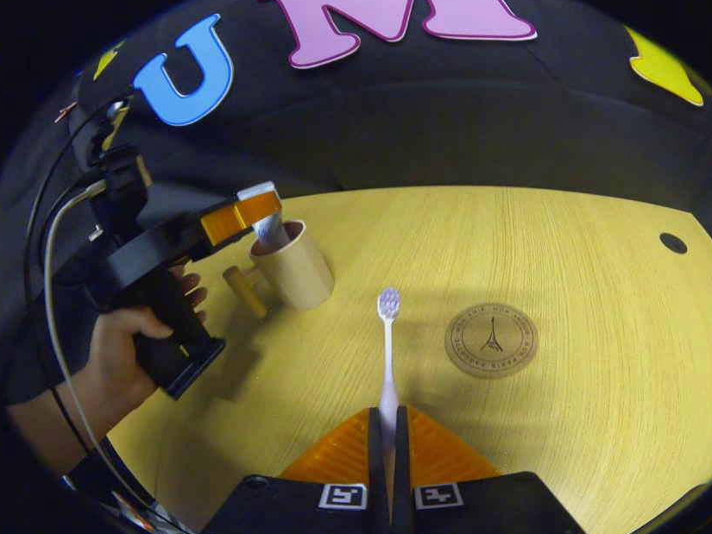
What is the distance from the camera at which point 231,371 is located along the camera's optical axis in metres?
0.298

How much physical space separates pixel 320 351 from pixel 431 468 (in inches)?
8.72

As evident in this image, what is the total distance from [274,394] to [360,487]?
22.7 cm

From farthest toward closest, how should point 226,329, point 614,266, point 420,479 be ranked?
point 226,329
point 614,266
point 420,479

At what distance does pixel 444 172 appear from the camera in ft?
1.522

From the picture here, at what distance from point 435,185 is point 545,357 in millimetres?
411

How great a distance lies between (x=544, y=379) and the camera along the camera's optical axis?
0.179m

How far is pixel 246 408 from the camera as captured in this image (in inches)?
9.77

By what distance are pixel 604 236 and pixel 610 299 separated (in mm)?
139

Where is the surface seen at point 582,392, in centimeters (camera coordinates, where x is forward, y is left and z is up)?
(15.2, -19.1, -11.6)

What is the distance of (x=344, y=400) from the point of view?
0.228 metres

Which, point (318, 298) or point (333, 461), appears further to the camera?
point (318, 298)

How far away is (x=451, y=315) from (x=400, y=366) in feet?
0.265

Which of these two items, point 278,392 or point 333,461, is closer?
point 333,461

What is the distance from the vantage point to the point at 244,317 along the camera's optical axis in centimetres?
37.3

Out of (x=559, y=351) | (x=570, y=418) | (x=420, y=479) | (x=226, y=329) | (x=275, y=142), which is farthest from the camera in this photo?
(x=275, y=142)

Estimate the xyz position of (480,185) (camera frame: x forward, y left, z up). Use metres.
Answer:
(0.467, -0.229, 0.179)

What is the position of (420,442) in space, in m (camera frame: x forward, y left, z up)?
(0.095, -0.027, -0.086)

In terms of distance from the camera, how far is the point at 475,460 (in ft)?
0.243

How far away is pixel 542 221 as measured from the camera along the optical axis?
344mm

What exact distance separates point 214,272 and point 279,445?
0.420 m

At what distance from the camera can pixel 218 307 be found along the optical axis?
1.370ft

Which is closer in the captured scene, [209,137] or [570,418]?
[570,418]
